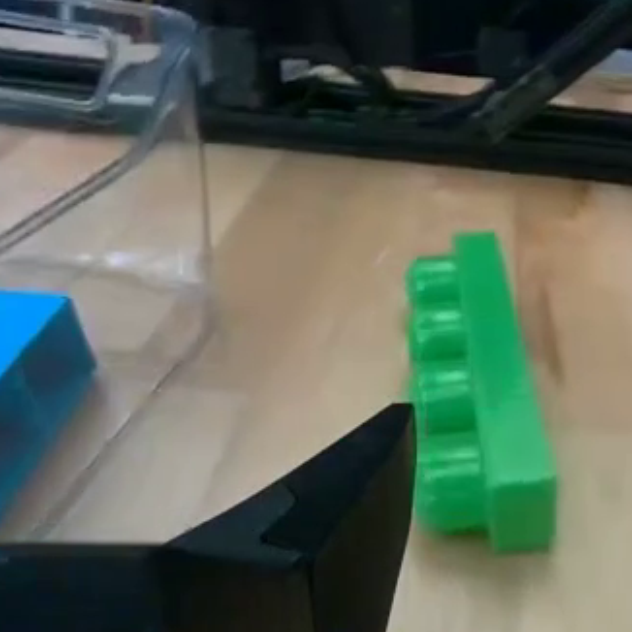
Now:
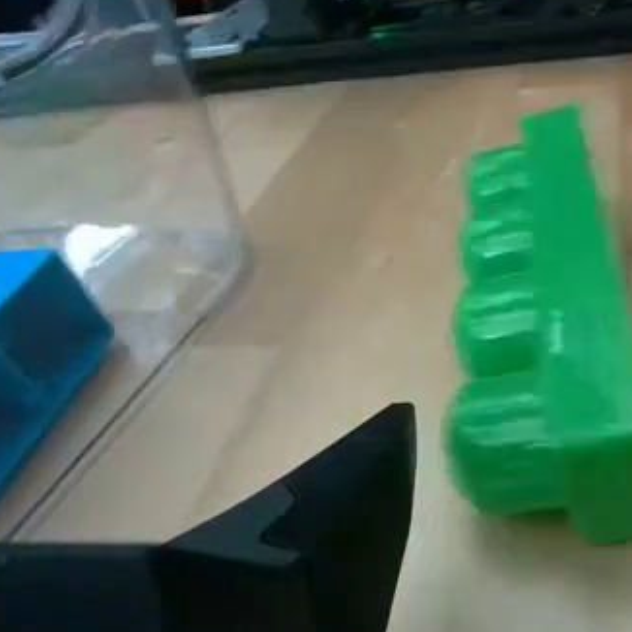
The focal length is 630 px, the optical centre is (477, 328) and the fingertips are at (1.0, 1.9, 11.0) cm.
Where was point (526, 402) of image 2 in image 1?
[463, 451]
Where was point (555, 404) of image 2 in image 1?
[485, 452]
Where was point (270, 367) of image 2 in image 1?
[242, 411]
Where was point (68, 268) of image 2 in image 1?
[75, 311]
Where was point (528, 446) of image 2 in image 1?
[465, 482]
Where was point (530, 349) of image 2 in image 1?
[468, 413]
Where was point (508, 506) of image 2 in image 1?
[446, 525]
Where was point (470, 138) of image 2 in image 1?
[398, 228]
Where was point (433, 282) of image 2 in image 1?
[376, 353]
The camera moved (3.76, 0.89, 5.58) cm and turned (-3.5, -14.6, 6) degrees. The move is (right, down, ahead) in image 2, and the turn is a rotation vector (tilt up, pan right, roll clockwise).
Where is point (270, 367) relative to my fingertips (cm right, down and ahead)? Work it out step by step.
Same point in image 1: (242, 411)
Lens distortion: small
Corrected for the turn = (242, 411) rotated by (3.5, 14.6, -6) degrees = (420, 383)
Shift in x = 420 - 270 = 150 px
Pixels from centre = 420 - 477 = -57 px
Depth = (focal length * move right - pixels from centre * move ahead) / shift = (630 * 3.76 - (-57) * 5.58) / 150 = (2368.8 - (-318.06)) / 150 = 2686.86 / 150 = 17.9 cm
Right of the camera = (x - centre x) * depth / focal length = (270 - 477) * 17.9 / 630 = -5.9 cm
Down from the camera = (y - centre y) * depth / focal length = (367 - 328) * 17.9 / 630 = 1.1 cm
From the fingertips = (right, down, depth) - fingertips = (-5.9, 1.1, 17.9) - (1.0, 1.9, 11.0) = (-6.9, -0.8, 6.9) cm
Between the fingers? no
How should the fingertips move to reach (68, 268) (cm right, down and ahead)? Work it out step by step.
Same point in image 1: (75, 311)
Lens distortion: small
Corrected for the turn = (75, 311) rotated by (3.5, 14.6, -6) degrees = (271, 306)
Shift in x = 271 - 68 = 203 px
Pixels from centre = 271 - 477 = -206 px
Depth = (focal length * move right - pixels from centre * move ahead) / shift = (630 * 3.76 - (-206) * 5.58) / 203 = (2368.8 - (-1149.48)) / 203 = 3518.28 / 203 = 17.3 cm
Right of the camera = (x - centre x) * depth / focal length = (68 - 477) * 17.3 / 630 = -11.2 cm
Down from the camera = (y - centre y) * depth / focal length = (268 - 328) * 17.3 / 630 = -1.6 cm
From the fingertips = (right, down, depth) - fingertips = (-11.2, -1.6, 17.3) - (1.0, 1.9, 11.0) = (-12.2, -3.5, 6.3) cm
Between the fingers? no
